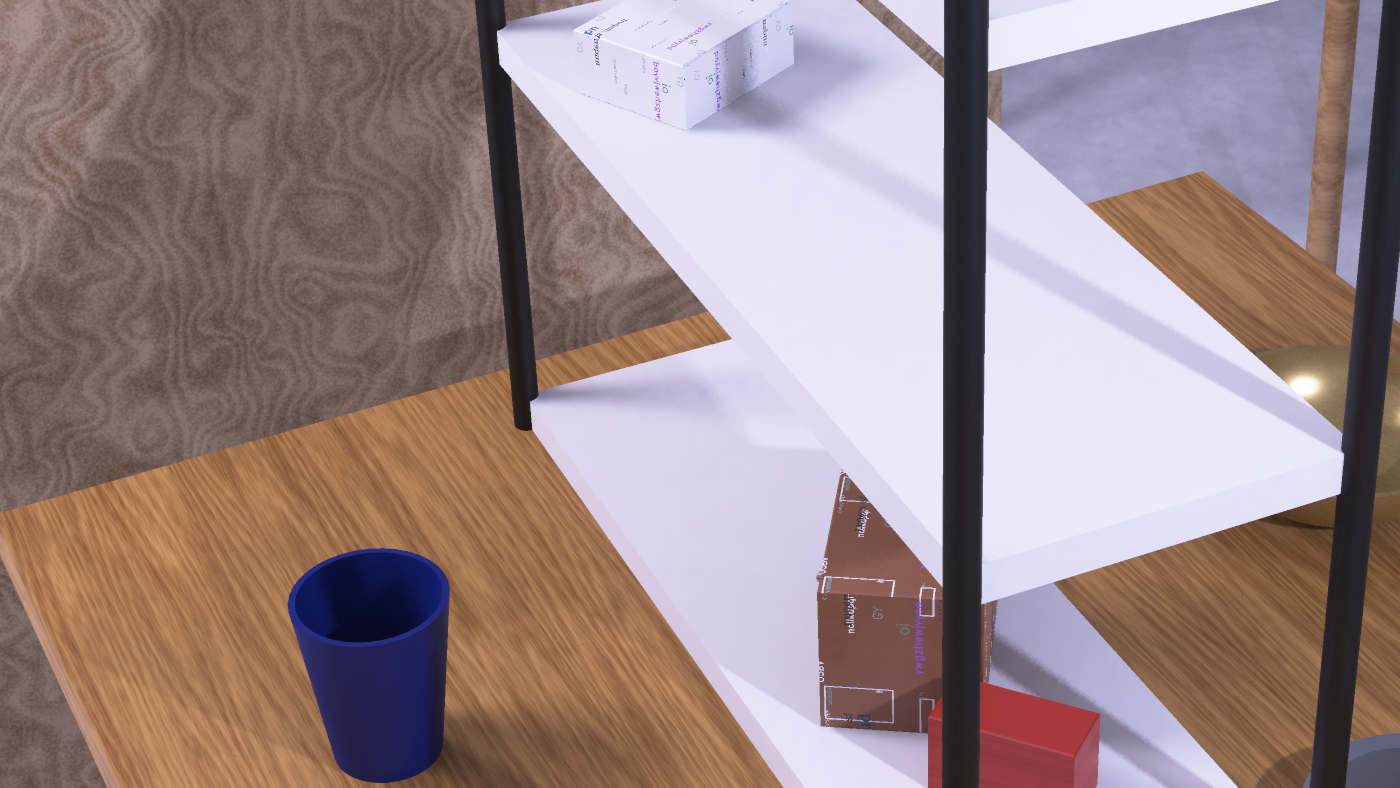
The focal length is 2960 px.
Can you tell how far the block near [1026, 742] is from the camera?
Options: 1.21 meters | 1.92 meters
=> 1.21 meters
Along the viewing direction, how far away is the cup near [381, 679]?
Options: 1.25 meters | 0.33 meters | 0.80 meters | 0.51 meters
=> 1.25 meters
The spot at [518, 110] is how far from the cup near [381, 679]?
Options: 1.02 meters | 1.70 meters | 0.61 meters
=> 0.61 meters
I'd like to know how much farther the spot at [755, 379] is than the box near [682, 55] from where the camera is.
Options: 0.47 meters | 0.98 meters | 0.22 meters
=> 0.22 meters
